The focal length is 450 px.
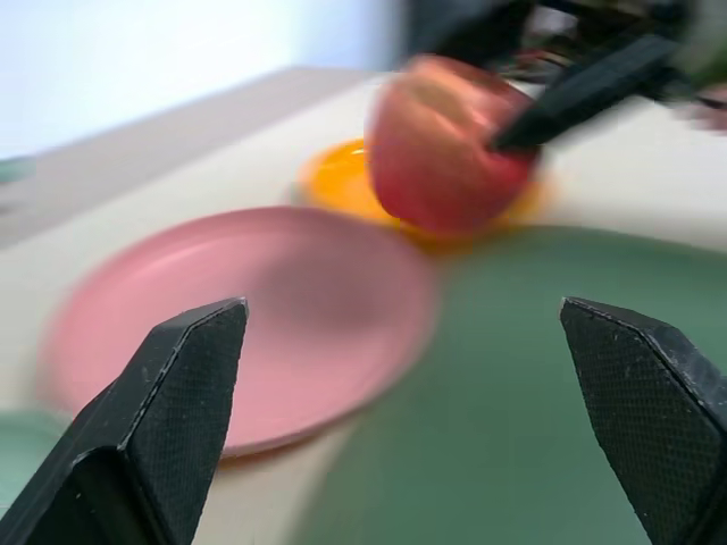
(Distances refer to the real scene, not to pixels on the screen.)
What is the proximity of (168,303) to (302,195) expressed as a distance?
0.171 m

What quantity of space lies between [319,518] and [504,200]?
14.3 centimetres

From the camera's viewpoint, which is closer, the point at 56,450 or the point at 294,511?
the point at 56,450

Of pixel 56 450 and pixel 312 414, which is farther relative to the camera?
pixel 312 414

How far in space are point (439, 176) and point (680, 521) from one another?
0.465ft

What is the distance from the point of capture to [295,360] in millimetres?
232

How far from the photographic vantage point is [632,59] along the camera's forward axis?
0.152 metres

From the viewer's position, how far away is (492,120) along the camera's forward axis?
0.171 metres

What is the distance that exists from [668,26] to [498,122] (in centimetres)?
6.5

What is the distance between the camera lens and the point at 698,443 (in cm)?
6.1

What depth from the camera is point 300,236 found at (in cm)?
31.8

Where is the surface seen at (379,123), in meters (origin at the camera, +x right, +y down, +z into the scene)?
(0.007, -0.066, 0.194)

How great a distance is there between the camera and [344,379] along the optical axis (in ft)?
0.718

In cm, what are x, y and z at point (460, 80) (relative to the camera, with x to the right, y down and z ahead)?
(3.9, -7.8, 17.8)

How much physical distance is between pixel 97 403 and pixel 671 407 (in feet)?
0.277

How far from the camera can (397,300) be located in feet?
0.864

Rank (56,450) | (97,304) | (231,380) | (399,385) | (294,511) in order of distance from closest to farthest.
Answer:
(56,450) → (231,380) → (294,511) → (399,385) → (97,304)

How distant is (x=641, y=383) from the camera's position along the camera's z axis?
7.3 cm

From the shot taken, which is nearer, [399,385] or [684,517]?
[684,517]

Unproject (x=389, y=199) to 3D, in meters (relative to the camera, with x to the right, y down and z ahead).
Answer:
(0.012, -0.034, 0.205)

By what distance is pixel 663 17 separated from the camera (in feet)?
0.516

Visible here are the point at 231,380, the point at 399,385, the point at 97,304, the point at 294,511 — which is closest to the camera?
the point at 231,380
